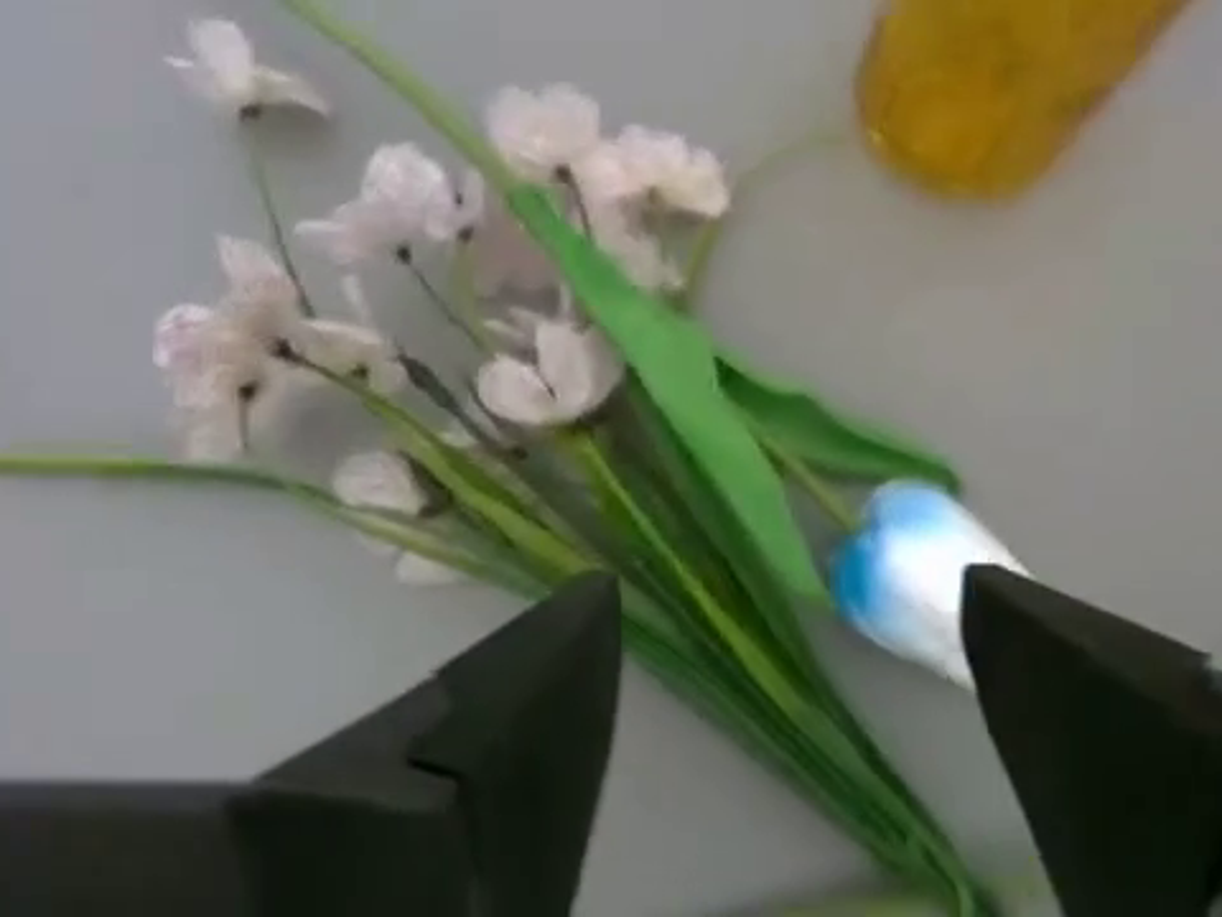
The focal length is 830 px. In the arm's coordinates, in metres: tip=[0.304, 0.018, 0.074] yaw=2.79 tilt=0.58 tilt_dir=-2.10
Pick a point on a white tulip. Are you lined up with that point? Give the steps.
White tulip: at (915, 576)
Where the gripper would land: (718, 628)
Error right in the picture ~ 0.040 m
Error up in the picture ~ 0.010 m
Picture right, in the arm's axes = (cos(yaw), sin(yaw)) = (cos(2.79), sin(2.79)) = (-0.939, 0.344)
Picture up, in the arm's axes = (-sin(yaw), cos(yaw)) = (-0.344, -0.939)
Move = error right * picture right + error up * picture up = 0.040 * (-0.939, 0.344) + 0.010 * (-0.344, -0.939) = (-0.041, 0.004) m
Target = tip + move = (0.304, 0.018) + (-0.041, 0.004) = (0.263, 0.022) m
Distance to move = sqrt((-0.041)**2 + 0.004**2) = 0.041 m
Lined up (within 0.02 m)? 0.041 >= 0.02, so no
